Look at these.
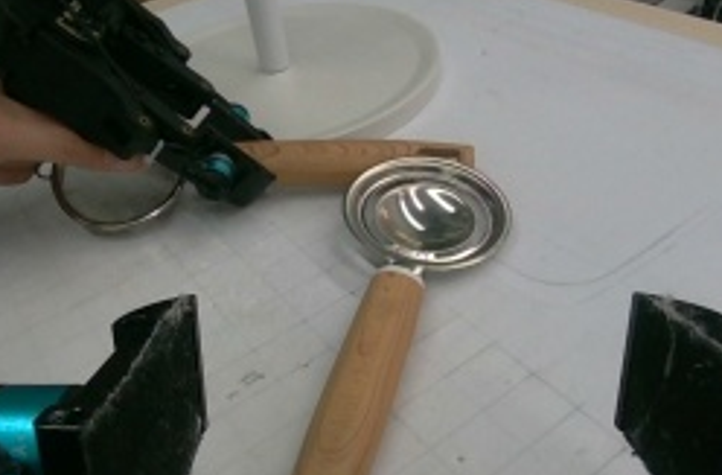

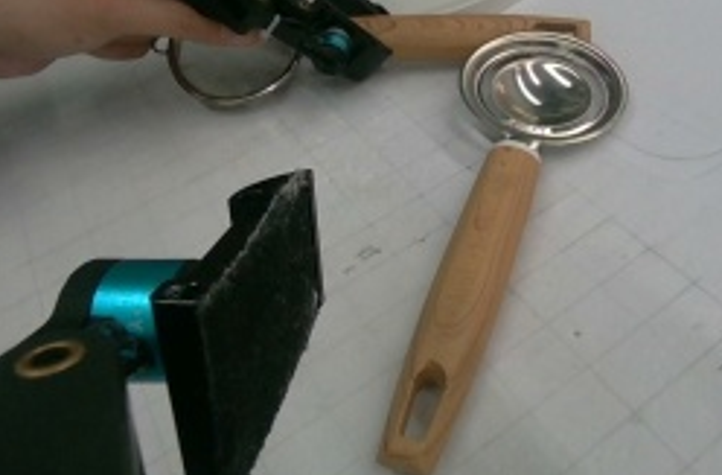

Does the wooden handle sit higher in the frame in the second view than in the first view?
yes

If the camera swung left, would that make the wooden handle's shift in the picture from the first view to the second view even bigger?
yes

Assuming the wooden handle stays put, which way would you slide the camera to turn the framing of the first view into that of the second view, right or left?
left

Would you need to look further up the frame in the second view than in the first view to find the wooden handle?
yes

